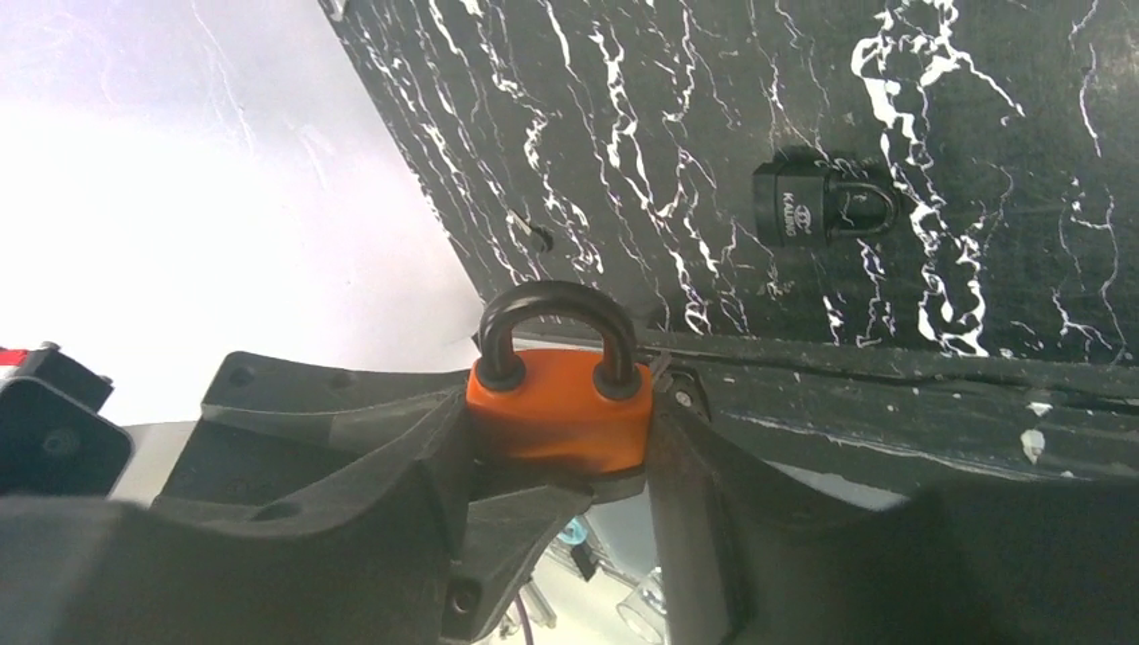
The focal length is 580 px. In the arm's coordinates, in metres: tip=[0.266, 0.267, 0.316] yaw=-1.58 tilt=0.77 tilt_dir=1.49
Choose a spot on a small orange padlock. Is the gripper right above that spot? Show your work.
Small orange padlock: at (558, 410)
Spot straight below the gripper: (951, 54)
Gap right in the picture ≈ 0.014 m, ignoring height (the point only appears left of the landing spot because of the viewpoint)
Gap up in the picture ≈ 0.014 m, ignoring height (the point only appears below the landing spot because of the viewpoint)
Picture right, in the arm's axes = (cos(yaw), sin(yaw)) = (cos(-1.58), sin(-1.58)) = (-0.009, -1.000)
Picture up, in the arm's axes = (-sin(yaw), cos(yaw)) = (1.000, -0.009)
Move = gap right × picture right + gap up × picture up = 0.014 × (-0.009, -1.000) + 0.014 × (1.000, -0.009) = (0.014, -0.014) m
Target = tip + move = (0.266, 0.267) + (0.014, -0.014) = (0.280, 0.253) m
Distance to move = √(0.014² + (-0.014)²) = 0.01980 m
Lined up (within 0.02 m)? 0.01980 < 0.02, so yes
